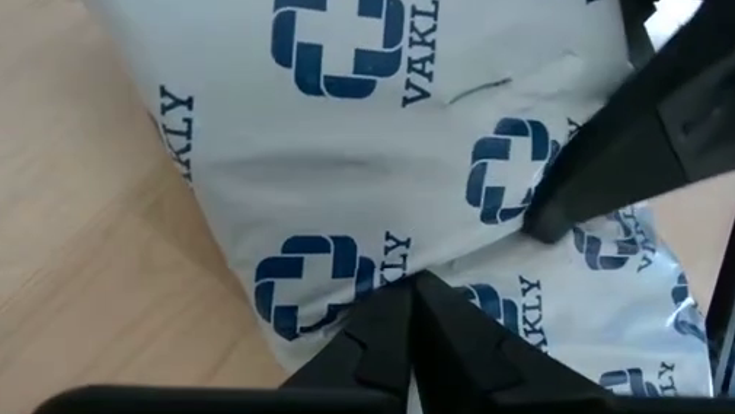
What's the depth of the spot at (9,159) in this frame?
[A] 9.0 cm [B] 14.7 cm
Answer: A
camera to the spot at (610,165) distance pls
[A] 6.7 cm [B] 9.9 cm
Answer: B
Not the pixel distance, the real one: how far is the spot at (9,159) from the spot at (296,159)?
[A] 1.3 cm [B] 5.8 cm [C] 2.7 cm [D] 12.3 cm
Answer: B
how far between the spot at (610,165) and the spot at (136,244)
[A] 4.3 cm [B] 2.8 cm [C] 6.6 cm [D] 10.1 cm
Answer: D
